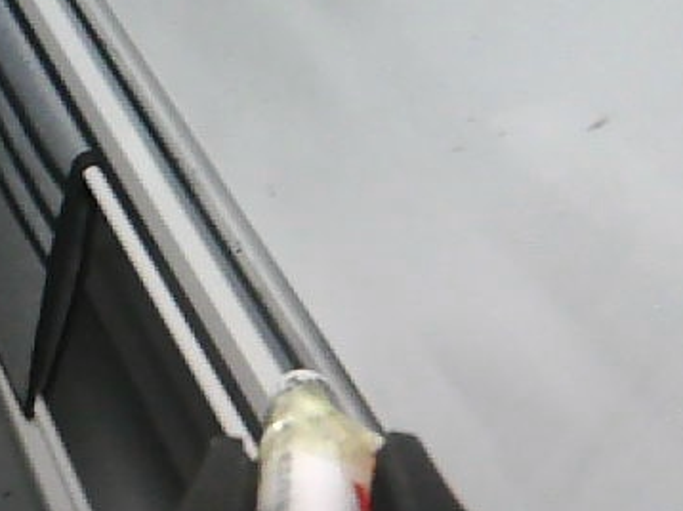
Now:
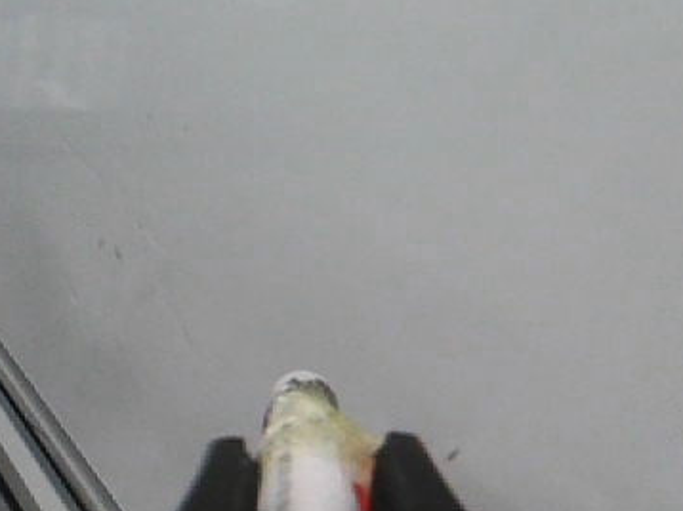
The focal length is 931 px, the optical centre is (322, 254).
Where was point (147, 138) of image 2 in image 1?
out of view
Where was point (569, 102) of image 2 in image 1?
out of view
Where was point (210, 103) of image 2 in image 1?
out of view
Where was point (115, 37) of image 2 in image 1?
out of view
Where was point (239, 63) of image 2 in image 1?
out of view
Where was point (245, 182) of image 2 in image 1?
out of view
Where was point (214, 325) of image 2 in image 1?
out of view
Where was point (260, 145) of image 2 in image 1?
out of view
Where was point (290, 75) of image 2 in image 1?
out of view
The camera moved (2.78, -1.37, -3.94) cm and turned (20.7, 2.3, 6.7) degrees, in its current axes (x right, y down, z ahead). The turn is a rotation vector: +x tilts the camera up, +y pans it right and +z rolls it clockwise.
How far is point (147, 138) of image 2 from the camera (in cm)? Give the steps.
Same point in image 1: out of view, so can't triangulate
Depth by eye: about 41.6 cm
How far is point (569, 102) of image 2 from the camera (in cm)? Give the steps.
Same point in image 1: out of view, so can't triangulate
Depth by eye: about 24.8 cm
